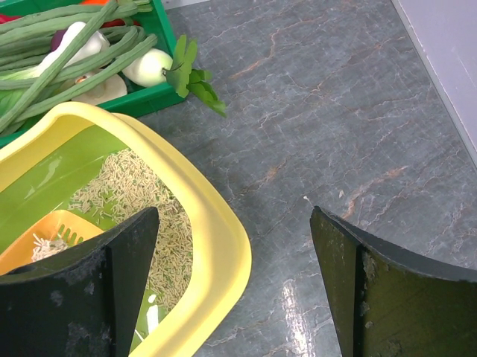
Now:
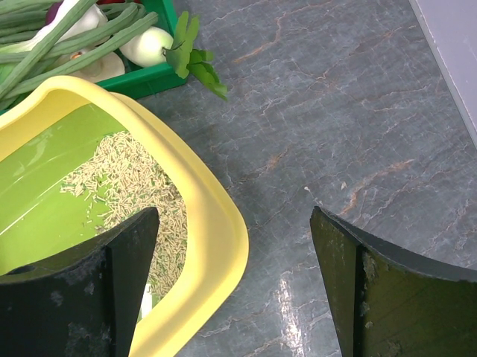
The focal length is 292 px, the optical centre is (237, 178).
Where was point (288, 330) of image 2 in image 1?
[293, 337]
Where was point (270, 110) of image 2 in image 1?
[268, 123]
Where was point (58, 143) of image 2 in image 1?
[65, 163]
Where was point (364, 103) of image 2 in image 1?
[358, 112]
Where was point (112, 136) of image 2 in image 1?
[116, 154]
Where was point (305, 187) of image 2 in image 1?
[305, 197]
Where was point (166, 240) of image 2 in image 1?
[172, 253]
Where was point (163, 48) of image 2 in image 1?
[163, 69]
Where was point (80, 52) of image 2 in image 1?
[84, 76]
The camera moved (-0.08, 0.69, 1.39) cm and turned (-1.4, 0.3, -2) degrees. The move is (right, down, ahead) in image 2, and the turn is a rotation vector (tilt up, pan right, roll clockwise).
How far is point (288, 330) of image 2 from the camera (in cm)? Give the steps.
Match in image 1: (293, 337)
Lens distortion: small
Without the rotation = (293, 337) rotated by (1.4, -0.3, 2) degrees = (285, 330)
Disparity in x = 285 − 288 = -3 px, too small to triangulate
Depth ≈ 33.4 cm
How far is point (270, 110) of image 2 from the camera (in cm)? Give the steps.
Match in image 1: (268, 123)
Lens distortion: small
Without the rotation = (268, 123) rotated by (1.4, -0.3, 2) degrees = (269, 117)
Disparity in y = 117 − 110 = 7 px, too small to triangulate
Depth ≈ 41.2 cm
